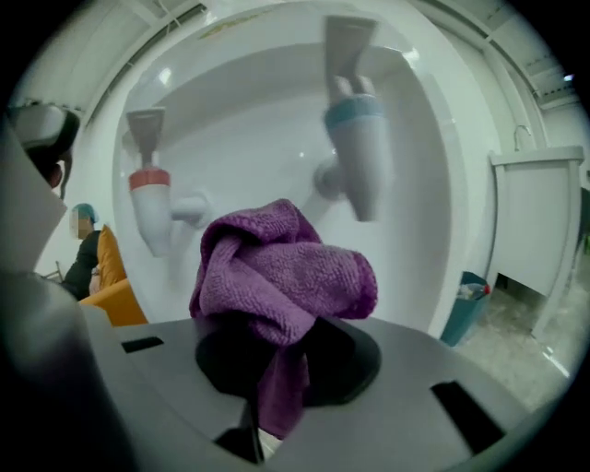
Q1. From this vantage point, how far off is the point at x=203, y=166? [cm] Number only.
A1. 40.8

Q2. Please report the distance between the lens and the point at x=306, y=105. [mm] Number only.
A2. 385

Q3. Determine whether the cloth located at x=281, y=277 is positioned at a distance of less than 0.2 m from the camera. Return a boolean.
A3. True

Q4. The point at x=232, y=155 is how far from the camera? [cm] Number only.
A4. 40.0

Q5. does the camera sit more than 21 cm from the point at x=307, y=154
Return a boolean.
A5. True

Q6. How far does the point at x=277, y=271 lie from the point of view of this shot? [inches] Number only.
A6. 3.1

